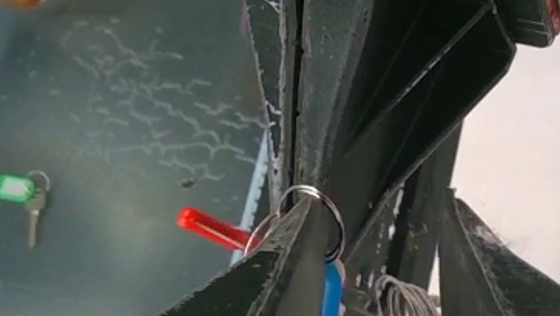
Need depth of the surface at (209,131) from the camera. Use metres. 0.599 m
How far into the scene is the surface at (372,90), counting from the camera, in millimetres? 155 mm
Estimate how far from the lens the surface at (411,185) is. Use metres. 0.529 m
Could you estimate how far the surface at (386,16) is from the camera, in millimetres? 150 mm
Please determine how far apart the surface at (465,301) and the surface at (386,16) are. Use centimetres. 7.6 cm
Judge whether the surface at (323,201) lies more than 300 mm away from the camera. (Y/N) N
